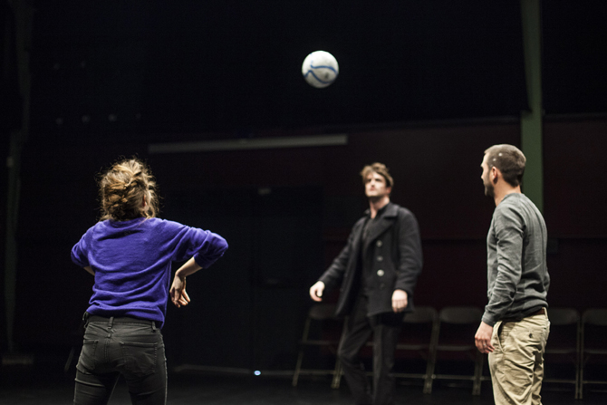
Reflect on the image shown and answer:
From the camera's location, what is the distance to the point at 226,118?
24.7 feet

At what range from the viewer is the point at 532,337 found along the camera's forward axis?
275 cm

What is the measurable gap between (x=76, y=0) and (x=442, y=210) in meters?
5.98

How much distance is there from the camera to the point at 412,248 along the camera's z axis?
4.68m

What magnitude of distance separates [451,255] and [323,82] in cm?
256

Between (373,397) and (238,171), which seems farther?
(238,171)

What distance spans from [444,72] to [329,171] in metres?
1.81

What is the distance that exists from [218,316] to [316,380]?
1554mm

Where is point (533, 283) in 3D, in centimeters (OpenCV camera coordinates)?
(107, 38, 280)

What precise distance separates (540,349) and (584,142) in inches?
187

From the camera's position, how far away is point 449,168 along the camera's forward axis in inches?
283

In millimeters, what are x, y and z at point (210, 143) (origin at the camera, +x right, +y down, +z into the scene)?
(-1224, -776, 7898)

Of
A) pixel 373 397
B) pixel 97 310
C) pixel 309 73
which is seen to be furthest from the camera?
pixel 309 73

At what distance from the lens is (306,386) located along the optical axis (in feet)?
21.6

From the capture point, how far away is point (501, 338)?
2.80 m

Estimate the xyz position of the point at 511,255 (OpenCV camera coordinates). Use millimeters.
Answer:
(949, 244, 2734)

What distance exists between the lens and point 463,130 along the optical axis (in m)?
7.15

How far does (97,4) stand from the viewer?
8547mm

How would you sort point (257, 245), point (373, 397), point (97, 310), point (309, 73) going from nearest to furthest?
point (97, 310) → point (373, 397) → point (309, 73) → point (257, 245)

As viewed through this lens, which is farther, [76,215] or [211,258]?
[76,215]

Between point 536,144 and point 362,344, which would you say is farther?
point 536,144

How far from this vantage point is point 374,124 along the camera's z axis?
291 inches

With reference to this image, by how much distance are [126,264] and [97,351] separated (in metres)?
0.37
